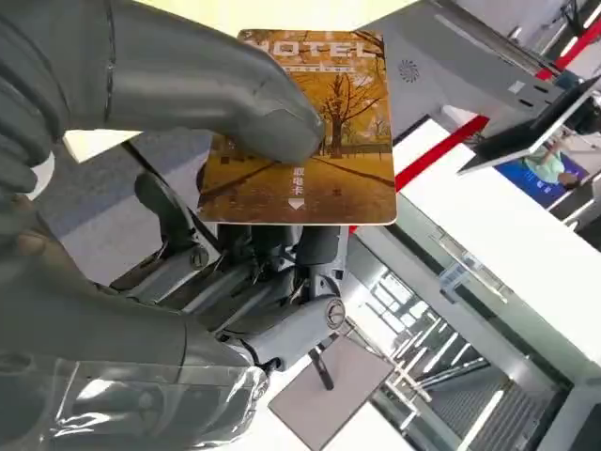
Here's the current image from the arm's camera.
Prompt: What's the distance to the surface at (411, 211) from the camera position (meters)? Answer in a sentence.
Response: I'd estimate 3.54 m.

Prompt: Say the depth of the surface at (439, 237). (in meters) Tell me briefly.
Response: Depth: 3.44 m.

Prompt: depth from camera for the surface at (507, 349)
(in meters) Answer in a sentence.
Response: The camera is 3.74 m from the surface at (507, 349).

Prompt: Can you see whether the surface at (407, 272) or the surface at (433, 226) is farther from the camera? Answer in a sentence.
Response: The surface at (407, 272) is the more distant one.

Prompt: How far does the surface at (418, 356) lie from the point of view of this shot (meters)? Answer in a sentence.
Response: It's about 4.04 m away.

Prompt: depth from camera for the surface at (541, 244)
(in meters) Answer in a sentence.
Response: Its depth is about 3.37 m.

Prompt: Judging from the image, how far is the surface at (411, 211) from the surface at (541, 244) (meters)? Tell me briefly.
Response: Estimated: 1.11 m.

